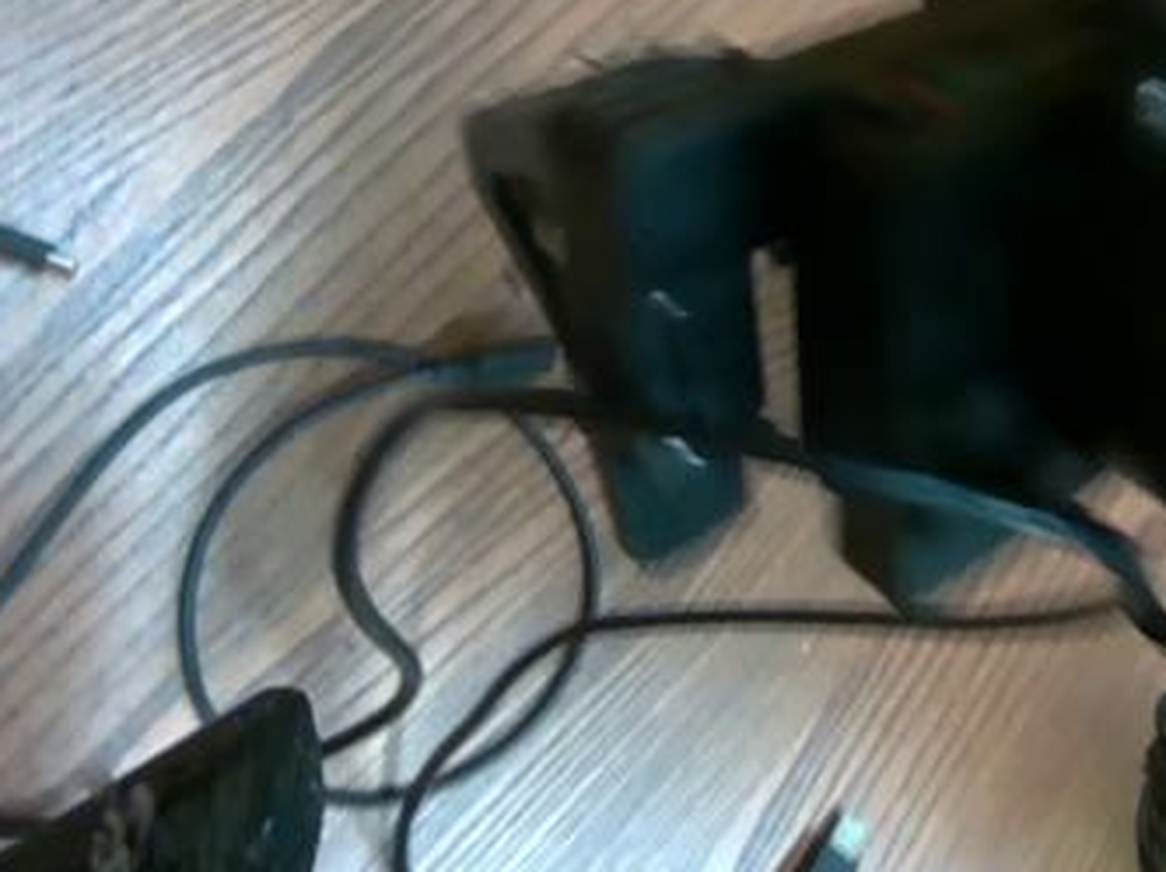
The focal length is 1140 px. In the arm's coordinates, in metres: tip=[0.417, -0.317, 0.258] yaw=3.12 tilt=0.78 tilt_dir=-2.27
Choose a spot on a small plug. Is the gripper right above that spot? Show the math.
Small plug: at (824, 863)
Spot straight below the gripper: (238, 570)
Error right in the image ≈ 0.201 m
Error up in the image ≈ -0.108 m
Image right, in the arm's axes = (cos(yaw), sin(yaw)) = (cos(3.12), sin(3.12)) = (-1.000, 0.022)
Image up, in the arm's axes = (-sin(yaw), cos(yaw)) = (-0.022, -1.000)
Move = error right × image right + error up × image up = 0.201 × (-1.000, 0.022) + (-0.108) × (-0.022, -1.000) = (-0.199, 0.112) m
New position = tip + move = (0.417, -0.317) + (-0.199, 0.112) = (0.218, -0.205) m
Distance to move = √((-0.199)² + 0.112²) = 0.228 m
Lined up (within 0.02 m)? 0.228 ≥ 0.02, so no
